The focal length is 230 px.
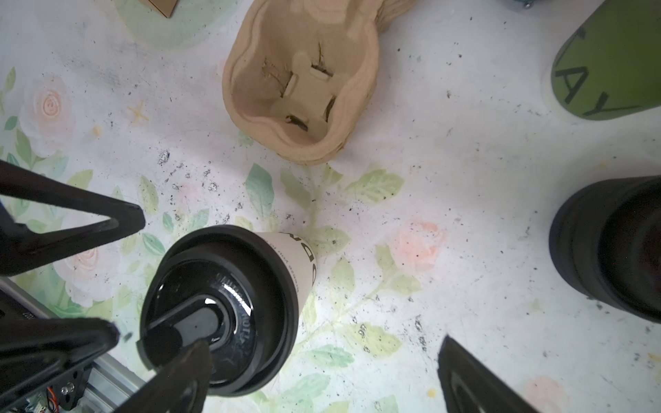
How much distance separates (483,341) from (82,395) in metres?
0.48

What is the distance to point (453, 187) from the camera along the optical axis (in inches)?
7.94

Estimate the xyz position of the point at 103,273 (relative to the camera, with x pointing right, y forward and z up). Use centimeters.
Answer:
(-27.4, 28.7, -6.3)

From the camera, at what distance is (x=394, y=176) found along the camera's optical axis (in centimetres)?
21.1

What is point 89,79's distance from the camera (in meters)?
0.28

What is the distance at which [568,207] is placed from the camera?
0.18 metres

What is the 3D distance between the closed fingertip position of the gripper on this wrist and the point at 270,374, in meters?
0.04

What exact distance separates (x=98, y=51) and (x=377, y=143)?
34.6 cm

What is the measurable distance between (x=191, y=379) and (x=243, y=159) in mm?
200

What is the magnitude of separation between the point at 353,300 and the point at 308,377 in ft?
0.29

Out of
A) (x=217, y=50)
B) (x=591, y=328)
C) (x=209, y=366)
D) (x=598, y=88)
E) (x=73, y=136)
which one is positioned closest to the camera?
(x=209, y=366)

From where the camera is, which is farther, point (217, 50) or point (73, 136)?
point (73, 136)

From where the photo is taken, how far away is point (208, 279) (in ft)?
0.38

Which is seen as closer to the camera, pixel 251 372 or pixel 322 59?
pixel 251 372

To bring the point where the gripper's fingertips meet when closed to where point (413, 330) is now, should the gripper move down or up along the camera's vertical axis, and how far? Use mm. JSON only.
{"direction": "down", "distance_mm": 47}

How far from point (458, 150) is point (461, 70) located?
2.48 inches

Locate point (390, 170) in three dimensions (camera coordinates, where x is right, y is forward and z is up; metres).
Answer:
(0.061, 0.212, 0.041)

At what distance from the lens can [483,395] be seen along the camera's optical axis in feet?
0.22

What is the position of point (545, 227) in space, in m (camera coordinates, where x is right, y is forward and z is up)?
(0.182, 0.189, -0.007)

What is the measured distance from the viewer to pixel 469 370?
0.07 meters

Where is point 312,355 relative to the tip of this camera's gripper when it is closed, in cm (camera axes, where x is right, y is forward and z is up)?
(-1.1, 14.1, -7.9)

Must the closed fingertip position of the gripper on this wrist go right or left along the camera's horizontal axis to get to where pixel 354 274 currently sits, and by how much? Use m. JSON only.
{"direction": "right", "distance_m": 0.030}

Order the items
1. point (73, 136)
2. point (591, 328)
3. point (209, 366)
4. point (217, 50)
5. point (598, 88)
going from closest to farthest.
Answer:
point (209, 366) < point (598, 88) < point (591, 328) < point (217, 50) < point (73, 136)

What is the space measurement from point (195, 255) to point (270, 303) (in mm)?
44

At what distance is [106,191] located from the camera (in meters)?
0.28

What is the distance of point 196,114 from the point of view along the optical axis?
25.2cm

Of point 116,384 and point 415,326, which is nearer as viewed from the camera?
point 415,326
